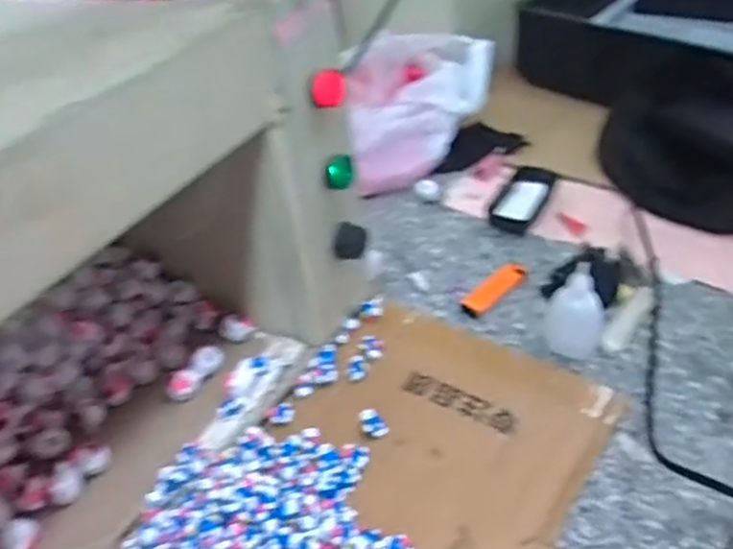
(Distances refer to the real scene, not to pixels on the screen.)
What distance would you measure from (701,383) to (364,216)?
384 millimetres

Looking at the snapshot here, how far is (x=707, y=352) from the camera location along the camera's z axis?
596 millimetres

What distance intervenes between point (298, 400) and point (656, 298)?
1.118 feet

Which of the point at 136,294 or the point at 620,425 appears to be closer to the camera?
the point at 620,425

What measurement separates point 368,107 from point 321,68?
0.371m

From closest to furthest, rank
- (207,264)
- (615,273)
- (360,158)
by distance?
1. (207,264)
2. (615,273)
3. (360,158)

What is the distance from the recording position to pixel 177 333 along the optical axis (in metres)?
0.604

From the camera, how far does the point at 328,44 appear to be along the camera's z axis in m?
0.512

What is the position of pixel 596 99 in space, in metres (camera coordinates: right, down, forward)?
(0.305, -0.233, 0.923)

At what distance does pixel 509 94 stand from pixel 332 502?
0.708m

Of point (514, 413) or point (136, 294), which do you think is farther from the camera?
point (136, 294)

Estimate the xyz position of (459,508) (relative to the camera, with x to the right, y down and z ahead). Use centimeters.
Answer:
(6.6, 16.6, 49.2)

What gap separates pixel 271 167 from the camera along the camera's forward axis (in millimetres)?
492

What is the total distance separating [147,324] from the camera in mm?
610

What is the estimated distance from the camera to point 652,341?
1.985ft

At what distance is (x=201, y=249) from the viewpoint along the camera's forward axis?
0.574 m

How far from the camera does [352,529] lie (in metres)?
0.448

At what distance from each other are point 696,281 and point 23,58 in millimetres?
590

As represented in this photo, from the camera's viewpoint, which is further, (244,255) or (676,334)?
(676,334)

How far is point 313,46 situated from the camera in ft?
1.632

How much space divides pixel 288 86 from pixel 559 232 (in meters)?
0.381

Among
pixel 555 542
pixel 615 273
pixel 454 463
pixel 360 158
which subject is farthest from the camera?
pixel 360 158

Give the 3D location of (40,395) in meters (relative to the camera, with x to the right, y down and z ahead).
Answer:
(-0.256, 0.095, 0.545)
